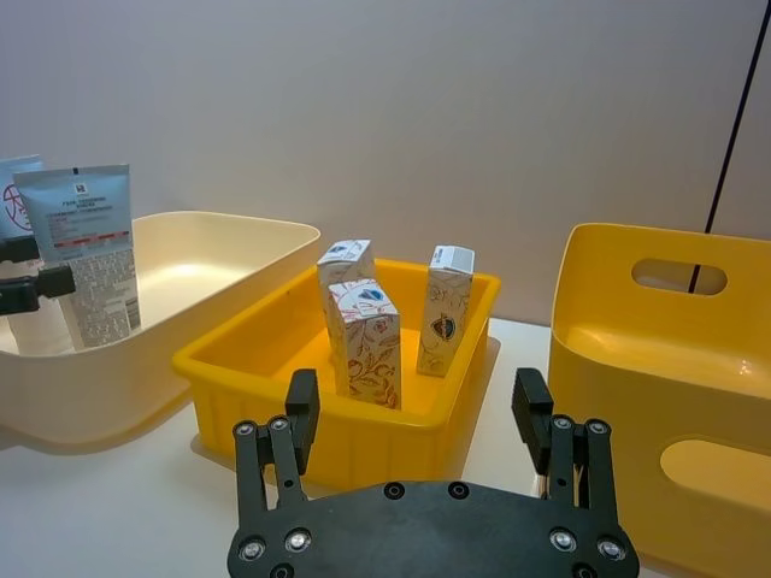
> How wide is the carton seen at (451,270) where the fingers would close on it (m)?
0.034 m
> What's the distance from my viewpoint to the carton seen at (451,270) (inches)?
14.6 in
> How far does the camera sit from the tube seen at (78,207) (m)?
0.349 m
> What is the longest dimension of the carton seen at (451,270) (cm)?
11.2 cm
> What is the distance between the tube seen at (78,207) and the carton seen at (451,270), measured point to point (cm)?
28.4 cm
